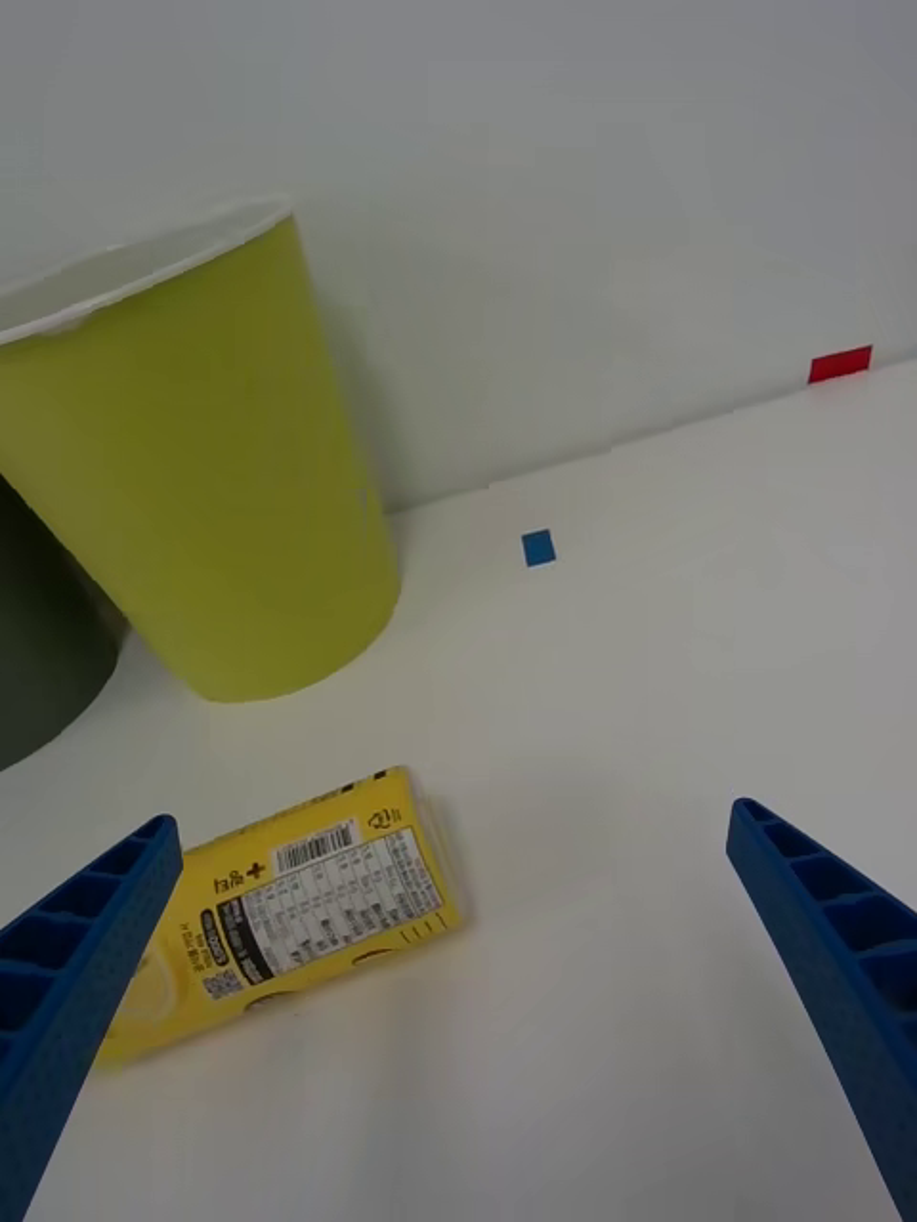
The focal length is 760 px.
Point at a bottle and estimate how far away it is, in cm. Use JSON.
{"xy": [287, 919], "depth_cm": 25.7}
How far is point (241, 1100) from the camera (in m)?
0.26
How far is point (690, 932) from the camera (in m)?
0.27
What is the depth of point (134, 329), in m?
0.30
